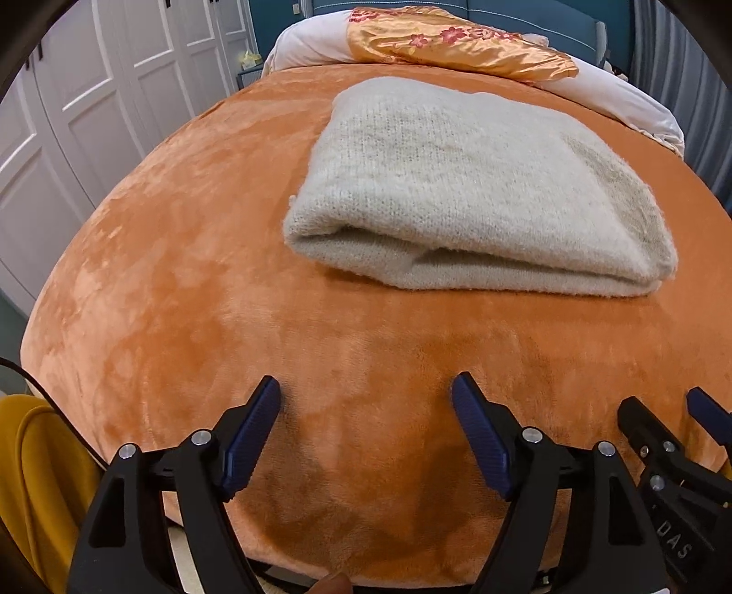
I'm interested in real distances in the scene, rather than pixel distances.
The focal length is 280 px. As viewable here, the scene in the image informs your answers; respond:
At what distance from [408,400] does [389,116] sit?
13.5cm

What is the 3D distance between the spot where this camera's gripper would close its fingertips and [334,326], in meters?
0.030

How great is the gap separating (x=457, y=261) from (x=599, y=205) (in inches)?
4.13

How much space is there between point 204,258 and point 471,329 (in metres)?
0.170

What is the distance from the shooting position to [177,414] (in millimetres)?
108

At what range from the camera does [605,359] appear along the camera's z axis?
0.112m

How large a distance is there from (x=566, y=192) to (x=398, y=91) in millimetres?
113

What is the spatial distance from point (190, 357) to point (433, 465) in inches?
5.01

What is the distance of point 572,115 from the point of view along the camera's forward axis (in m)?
0.395

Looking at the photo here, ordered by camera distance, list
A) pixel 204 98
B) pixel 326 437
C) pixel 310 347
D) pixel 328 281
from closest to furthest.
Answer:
pixel 326 437, pixel 310 347, pixel 328 281, pixel 204 98

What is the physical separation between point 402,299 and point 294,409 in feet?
0.242

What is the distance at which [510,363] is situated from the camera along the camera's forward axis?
0.388 ft

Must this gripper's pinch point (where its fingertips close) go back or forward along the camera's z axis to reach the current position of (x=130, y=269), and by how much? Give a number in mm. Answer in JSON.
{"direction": "forward", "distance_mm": 36}

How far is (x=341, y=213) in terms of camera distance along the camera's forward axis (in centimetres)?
10.5

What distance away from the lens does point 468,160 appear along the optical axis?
0.117 metres

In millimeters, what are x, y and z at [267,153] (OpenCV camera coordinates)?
(-107, -162, 255)

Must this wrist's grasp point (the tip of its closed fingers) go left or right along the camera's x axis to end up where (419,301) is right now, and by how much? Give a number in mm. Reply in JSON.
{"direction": "right", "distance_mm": 26}

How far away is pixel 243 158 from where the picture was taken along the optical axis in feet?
0.834

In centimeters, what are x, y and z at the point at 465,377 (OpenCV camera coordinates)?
(3.8, 2.8, 10.3)

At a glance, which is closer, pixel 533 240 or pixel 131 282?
pixel 533 240

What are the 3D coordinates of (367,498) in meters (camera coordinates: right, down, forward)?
(-0.001, 0.075, 0.091)

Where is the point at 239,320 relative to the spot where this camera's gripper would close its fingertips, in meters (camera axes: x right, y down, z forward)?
(-0.067, -0.027, 0.007)

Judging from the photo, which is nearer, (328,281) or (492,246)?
(492,246)

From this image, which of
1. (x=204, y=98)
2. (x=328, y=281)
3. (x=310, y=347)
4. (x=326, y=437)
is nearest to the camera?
(x=326, y=437)

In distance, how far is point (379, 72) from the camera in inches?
20.82

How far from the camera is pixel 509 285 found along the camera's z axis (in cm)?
13.5
